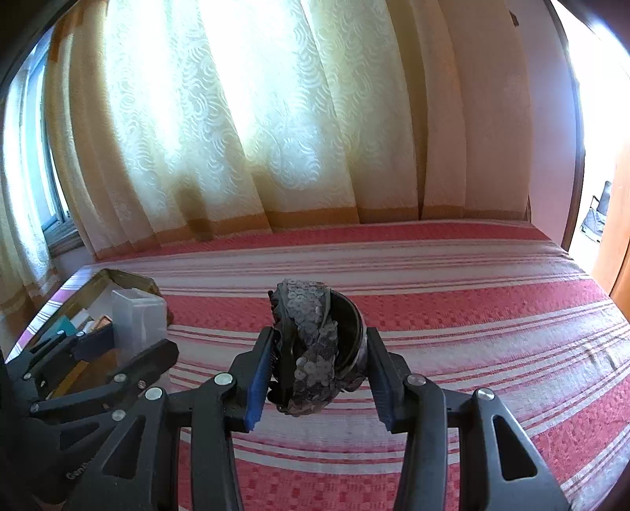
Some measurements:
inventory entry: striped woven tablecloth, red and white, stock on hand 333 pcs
**What is the distance between the camera and the point at (211,125)? Use centimetres. Reply in plain English.**
The distance between the lens and the point at (211,125) is 29.1 cm.

**Compute the depth of the sequined clip @ (311,346) in camera coordinates. Use centimetres. Reply in plain English.**
The range from the camera to the sequined clip @ (311,346) is 9.7 cm.

**So how much further back is the point at (297,211) than the point at (218,448), then? Use centimetres. Reply in plain English.**
The range offset of the point at (297,211) beyond the point at (218,448) is 34.6 cm.

**Does the point at (292,154) lie beyond 50 cm of the camera? (Y/N)**
N.

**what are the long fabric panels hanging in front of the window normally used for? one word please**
shading

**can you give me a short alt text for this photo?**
A robot gripper holds a shiny grey scaly-looking item over a red and white striped cloth, with curtains behind.

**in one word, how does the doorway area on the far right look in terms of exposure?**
overexposed

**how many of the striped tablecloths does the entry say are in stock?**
The entry lists 333 pcs in stock.

